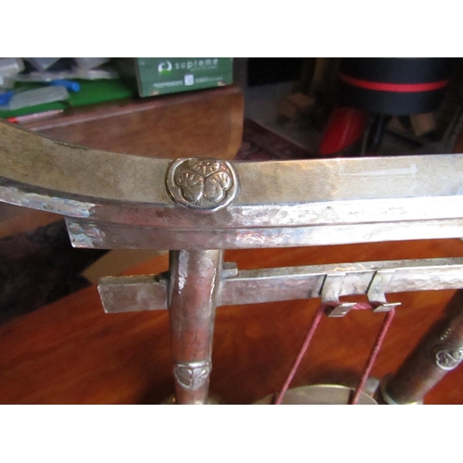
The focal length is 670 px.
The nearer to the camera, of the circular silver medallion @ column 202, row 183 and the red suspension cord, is the circular silver medallion.
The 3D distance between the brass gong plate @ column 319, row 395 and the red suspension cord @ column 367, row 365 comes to 58 millimetres.
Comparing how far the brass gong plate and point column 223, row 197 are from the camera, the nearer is point column 223, row 197.
